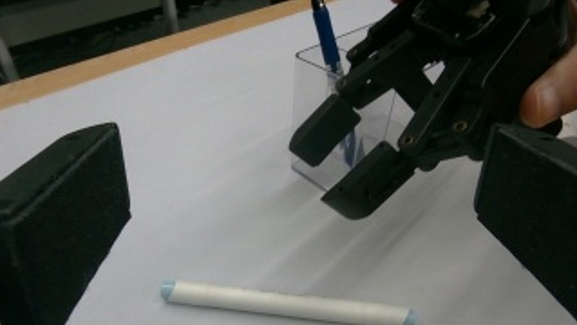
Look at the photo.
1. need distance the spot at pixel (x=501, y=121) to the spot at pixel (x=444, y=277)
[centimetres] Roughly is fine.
Around 13 cm, point to point.
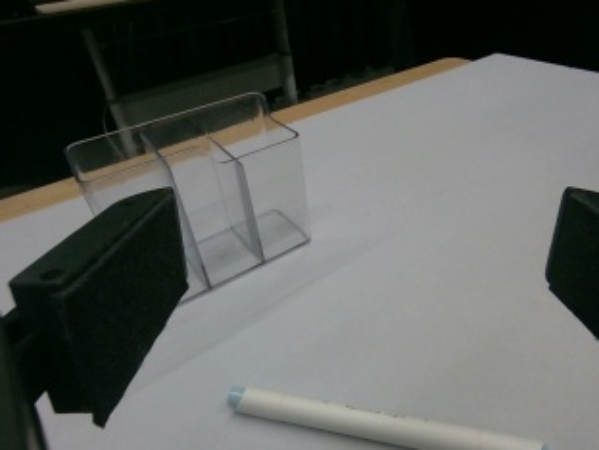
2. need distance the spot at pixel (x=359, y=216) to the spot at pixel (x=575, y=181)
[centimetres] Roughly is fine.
Around 19 cm, point to point.
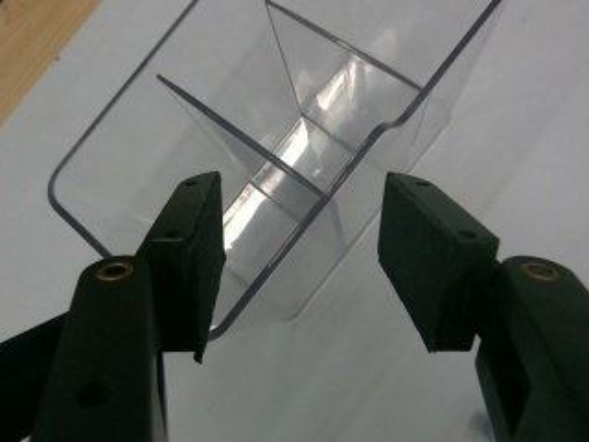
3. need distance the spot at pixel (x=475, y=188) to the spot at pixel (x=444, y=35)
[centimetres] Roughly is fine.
Around 8 cm, point to point.
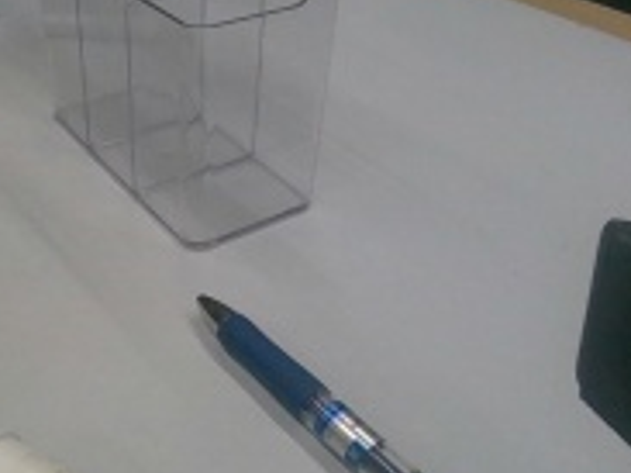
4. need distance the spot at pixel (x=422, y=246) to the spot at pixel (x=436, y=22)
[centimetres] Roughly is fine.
Around 23 cm, point to point.
